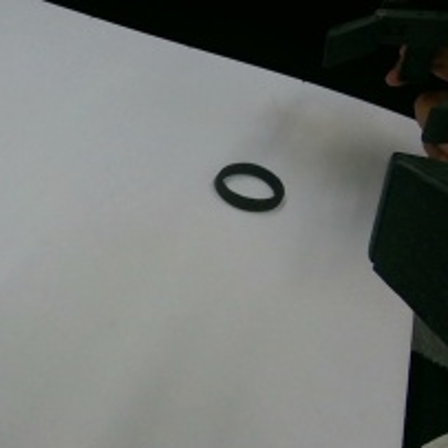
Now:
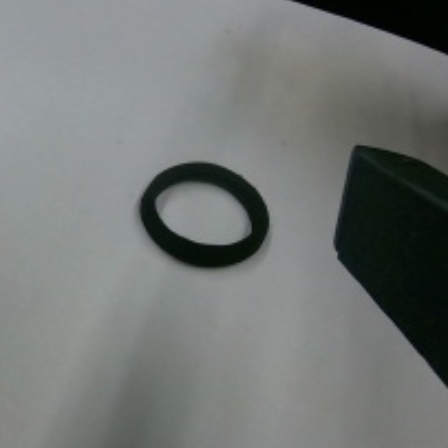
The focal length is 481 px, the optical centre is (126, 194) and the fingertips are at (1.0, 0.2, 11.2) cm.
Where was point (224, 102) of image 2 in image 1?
[266, 139]
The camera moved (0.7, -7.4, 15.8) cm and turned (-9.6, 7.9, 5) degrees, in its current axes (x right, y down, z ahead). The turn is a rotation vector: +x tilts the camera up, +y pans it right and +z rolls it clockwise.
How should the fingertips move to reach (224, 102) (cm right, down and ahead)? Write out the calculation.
In image 1: (266, 139)
Lens distortion: small
Corrected for the turn = (266, 139) rotated by (9.6, -7.9, -5) degrees = (191, 48)
Parallax in y = 48 - 102 = -54 px
Pixels from centre = 48 - 194 = -146 px
Depth = (focal length * move down - pixels from centre * move ahead) / parallax = (481 * (-7.4) - (-146) * 15.8) / (-54) = (-3559.4 - (-2306.8)) / (-54) = -1252.6 / (-54) = 23.2 cm
Right of the camera = (x - centre x) * depth / focal length = (224 - 126) * 23.2 / 481 = 4.7 cm
Down from the camera = (y - centre y) * depth / focal length = (102 - 194) * 23.2 / 481 = -4.4 cm
From the fingertips = (right, down, depth) - fingertips = (4.7, -4.4, 23.2) - (1.0, 0.2, 11.2) = (3.7, -4.6, 12.0) cm
Between the fingers? no
